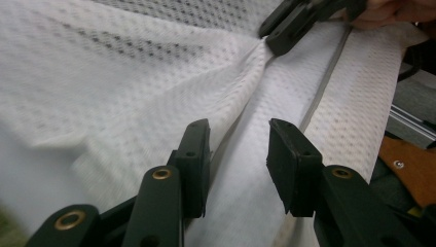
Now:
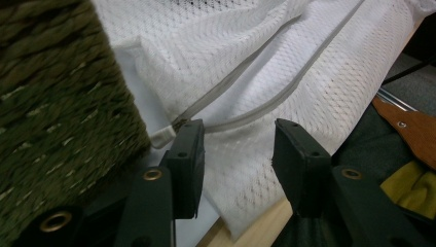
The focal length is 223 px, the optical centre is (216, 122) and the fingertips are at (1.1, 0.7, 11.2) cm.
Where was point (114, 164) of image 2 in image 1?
out of view
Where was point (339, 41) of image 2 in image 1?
[331, 93]
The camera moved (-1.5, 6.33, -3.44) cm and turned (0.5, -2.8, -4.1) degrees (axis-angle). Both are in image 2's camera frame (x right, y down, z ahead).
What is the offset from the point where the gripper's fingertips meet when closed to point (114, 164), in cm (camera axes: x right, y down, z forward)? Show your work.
Match in image 1: out of view, so can't triangulate
Estimated depth ≈ 11.9 cm
Right of the camera = (x − centre x) × depth / focal length = (114 − 216) × 11.9 / 223 = -5.4 cm
Down from the camera = (y − centre y) × depth / focal length = (164 − 122) × 11.9 / 223 = 2.2 cm
Offset = (right, down, depth) − fingertips = (-5.4, 2.2, 11.9) − (1.1, 0.7, 11.2) = (-6.5, 1.5, 0.7) cm
Would closing now pinch that exact spot? no
